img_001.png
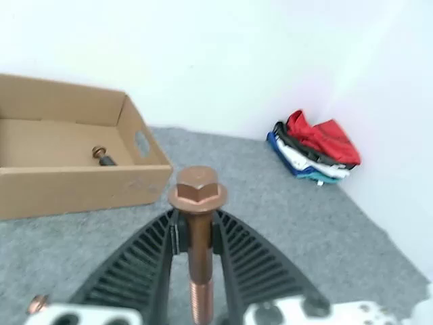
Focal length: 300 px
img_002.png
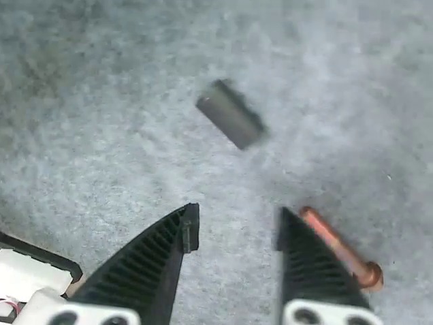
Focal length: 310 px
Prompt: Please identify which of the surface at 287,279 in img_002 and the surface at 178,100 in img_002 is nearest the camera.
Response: Going with the surface at 287,279 in img_002.

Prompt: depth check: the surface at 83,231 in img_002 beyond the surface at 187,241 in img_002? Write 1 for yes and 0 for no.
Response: 1

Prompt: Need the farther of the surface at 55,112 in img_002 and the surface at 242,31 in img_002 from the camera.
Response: the surface at 55,112 in img_002

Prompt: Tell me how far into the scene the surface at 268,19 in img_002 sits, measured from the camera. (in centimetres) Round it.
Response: That's 14 cm.

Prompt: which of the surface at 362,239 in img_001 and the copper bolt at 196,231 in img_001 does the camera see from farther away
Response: The more distant is the surface at 362,239 in img_001.

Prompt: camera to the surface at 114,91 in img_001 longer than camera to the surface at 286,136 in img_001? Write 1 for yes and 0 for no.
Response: 0

